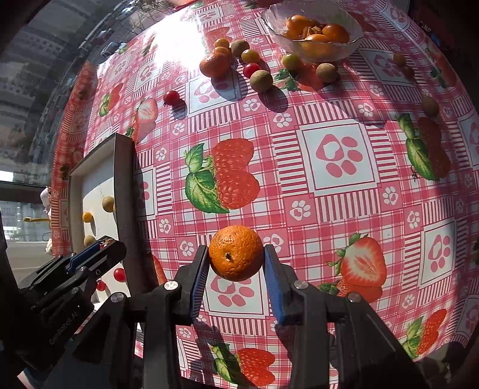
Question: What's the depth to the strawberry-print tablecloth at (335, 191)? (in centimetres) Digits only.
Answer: 15.3

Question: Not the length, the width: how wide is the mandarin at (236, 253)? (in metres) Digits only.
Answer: 0.033

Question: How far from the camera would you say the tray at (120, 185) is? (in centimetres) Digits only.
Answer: 21.6

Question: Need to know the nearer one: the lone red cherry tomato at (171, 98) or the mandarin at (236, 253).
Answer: mandarin

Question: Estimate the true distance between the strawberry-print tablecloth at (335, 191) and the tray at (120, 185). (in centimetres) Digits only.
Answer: 25.8

